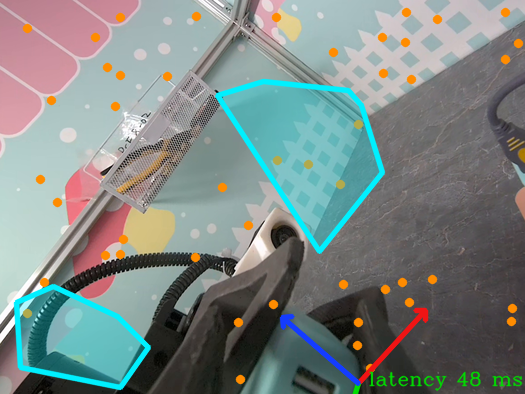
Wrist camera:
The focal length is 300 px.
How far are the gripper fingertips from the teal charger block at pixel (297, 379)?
roughly 0.015 m
